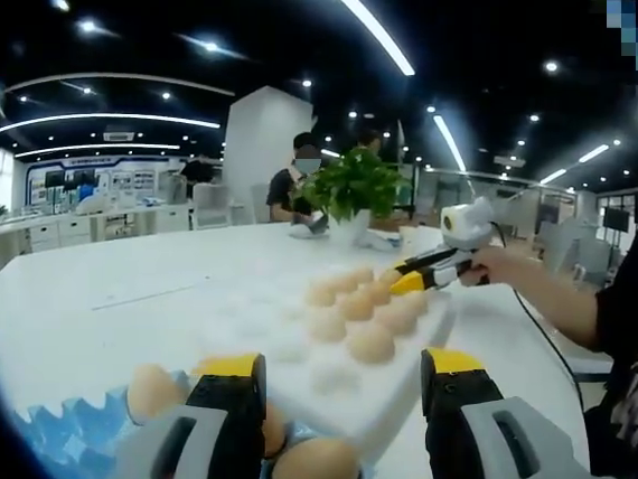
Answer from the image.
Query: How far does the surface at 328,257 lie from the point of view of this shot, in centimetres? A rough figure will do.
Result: It's roughly 63 centimetres from the lens.
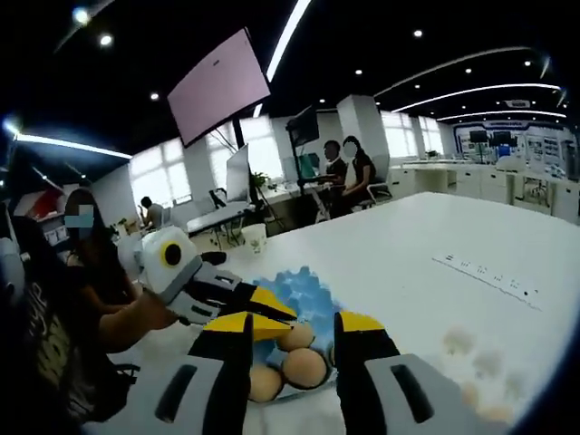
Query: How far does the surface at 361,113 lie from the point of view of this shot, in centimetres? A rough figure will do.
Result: It's roughly 359 centimetres from the lens.
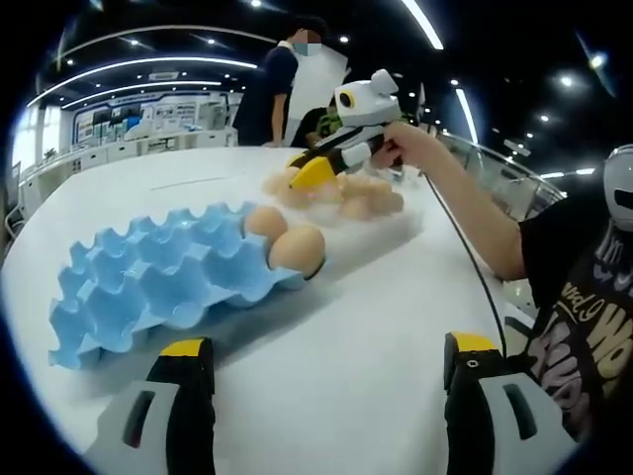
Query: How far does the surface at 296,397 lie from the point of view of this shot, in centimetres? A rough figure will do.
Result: It's roughly 10 centimetres from the lens.
